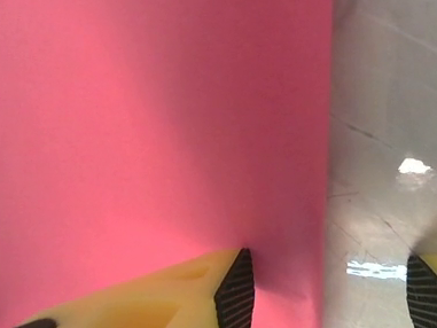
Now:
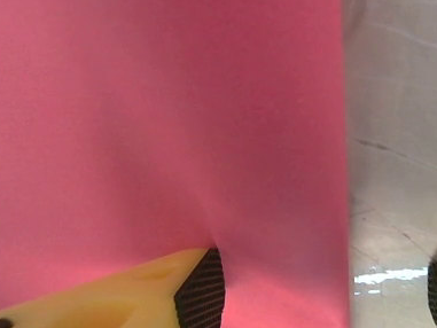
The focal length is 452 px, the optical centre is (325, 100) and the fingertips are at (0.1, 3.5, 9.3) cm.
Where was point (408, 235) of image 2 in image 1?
[390, 224]
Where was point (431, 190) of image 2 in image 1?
[414, 185]
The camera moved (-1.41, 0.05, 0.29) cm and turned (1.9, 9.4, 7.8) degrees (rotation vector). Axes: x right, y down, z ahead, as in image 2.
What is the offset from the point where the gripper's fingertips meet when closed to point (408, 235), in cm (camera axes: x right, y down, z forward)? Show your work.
In image 1: (390, 224)
Lens distortion: small
Corrected for the turn = (390, 224) rotated by (-1.9, -9.4, -7.8) degrees = (333, 234)
Disparity in x = 333 - 408 = -75 px
Pixels from centre = 333 - 325 = 8 px
Depth = (focal length * move right - pixels from centre * move ahead) / disparity = (452 * (-1.41) - 8 * 0.29) / (-75) = (-637.32 - 2.32) / (-75) = -639.64 / (-75) = 8.5 cm
Right of the camera = (x - centre x) * depth / focal length = (408 - 325) * 8.5 / 452 = 1.6 cm
Down from the camera = (y - centre y) * depth / focal length = (235 - 100) * 8.5 / 452 = 2.5 cm
From the fingertips = (right, down, depth) - fingertips = (1.6, 2.5, 8.5) - (0.1, 3.5, 9.3) = (1.5, -1.0, -0.8) cm
Would closing now pinch that exact spot? maybe
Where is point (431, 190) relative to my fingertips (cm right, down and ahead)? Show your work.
In image 1: (414, 185)
Lens distortion: small
Corrected for the turn = (414, 185) rotated by (-1.9, -9.4, -7.8) degrees = (351, 191)
Disparity in x = 351 - 431 = -80 px
Pixels from centre = 351 - 325 = 26 px
Depth = (focal length * move right - pixels from centre * move ahead) / disparity = (452 * (-1.41) - 26 * 0.29) / (-80) = (-637.32 - 7.54) / (-80) = -644.86 / (-80) = 8.1 cm
Right of the camera = (x - centre x) * depth / focal length = (431 - 325) * 8.1 / 452 = 1.9 cm
Down from the camera = (y - centre y) * depth / focal length = (190 - 100) * 8.1 / 452 = 1.6 cm
From the fingertips = (right, down, depth) - fingertips = (1.9, 1.6, 8.1) - (0.1, 3.5, 9.3) = (1.8, -1.9, -1.2) cm
Would closing now pinch that exact spot? no
